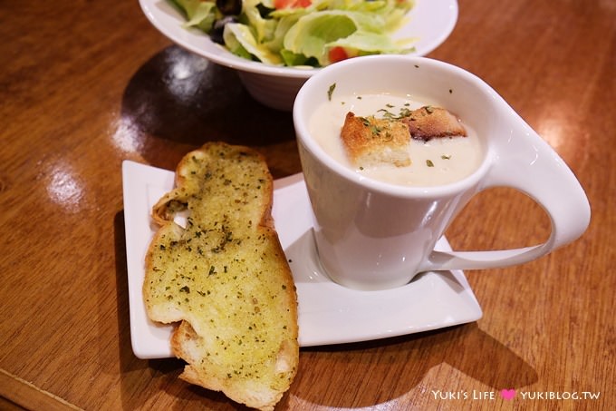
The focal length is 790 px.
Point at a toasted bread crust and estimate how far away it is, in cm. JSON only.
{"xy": [375, 141], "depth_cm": 33.4}
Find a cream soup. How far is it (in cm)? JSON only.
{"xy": [422, 153], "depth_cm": 34.8}
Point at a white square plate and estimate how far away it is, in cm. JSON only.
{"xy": [307, 272], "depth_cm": 38.1}
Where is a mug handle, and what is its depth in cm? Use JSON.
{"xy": [534, 182], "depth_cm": 33.1}
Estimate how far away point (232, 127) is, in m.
0.486
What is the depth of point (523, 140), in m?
0.335
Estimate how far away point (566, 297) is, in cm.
39.9
